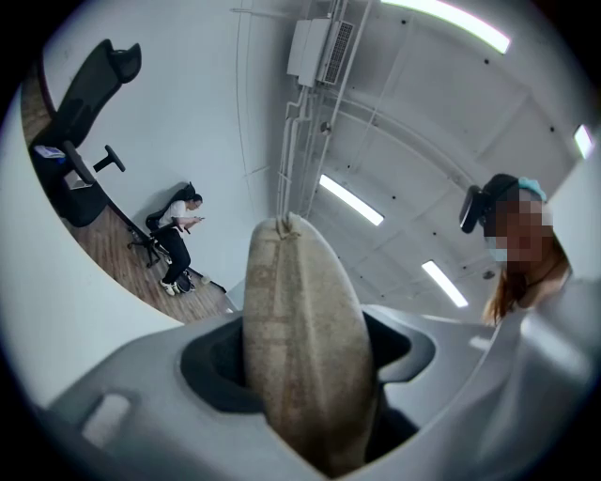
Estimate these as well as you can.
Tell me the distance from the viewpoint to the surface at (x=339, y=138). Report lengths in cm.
210.5 centimeters
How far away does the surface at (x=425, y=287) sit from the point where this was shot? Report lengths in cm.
260.4 centimeters
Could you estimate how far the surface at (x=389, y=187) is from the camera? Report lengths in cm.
208.5 centimeters
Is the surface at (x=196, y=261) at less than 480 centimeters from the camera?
yes
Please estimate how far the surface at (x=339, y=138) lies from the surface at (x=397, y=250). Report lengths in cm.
246.6 centimeters
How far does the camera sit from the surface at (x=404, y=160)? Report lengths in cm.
164.9 centimeters
